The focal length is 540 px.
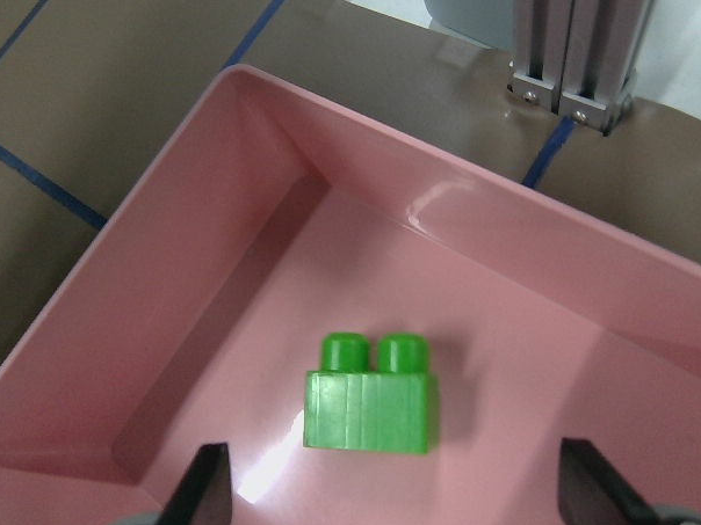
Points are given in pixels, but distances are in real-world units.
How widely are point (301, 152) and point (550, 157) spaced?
0.492ft

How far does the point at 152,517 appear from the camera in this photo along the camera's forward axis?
11.70 inches

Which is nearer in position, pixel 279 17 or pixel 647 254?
pixel 647 254

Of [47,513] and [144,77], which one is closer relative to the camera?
[47,513]

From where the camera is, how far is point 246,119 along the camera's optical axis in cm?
30.3

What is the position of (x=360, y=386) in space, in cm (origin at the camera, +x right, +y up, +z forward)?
(0.5, -6.3, 27.2)

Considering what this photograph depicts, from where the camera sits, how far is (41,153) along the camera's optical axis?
17.40 inches

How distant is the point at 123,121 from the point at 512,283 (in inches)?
12.70

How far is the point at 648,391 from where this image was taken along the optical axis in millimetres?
269

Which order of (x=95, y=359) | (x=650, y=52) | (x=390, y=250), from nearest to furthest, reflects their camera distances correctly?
(x=95, y=359), (x=390, y=250), (x=650, y=52)

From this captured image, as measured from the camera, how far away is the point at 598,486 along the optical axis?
12.1 centimetres

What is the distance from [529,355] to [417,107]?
0.175m

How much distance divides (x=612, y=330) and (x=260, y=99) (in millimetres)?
223

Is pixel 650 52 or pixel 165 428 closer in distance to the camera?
pixel 165 428

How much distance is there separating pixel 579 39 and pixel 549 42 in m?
0.018

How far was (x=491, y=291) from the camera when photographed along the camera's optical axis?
0.306m

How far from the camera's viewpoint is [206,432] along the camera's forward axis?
0.324 m

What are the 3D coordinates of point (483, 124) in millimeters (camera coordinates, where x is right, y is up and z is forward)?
(84, 87, 340)

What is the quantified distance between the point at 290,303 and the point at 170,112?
0.629 ft

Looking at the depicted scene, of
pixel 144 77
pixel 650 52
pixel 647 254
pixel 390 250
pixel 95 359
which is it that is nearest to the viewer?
pixel 647 254

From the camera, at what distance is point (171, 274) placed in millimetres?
312

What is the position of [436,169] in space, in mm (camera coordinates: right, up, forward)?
(39, 41, 240)

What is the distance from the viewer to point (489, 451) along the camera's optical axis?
281 mm
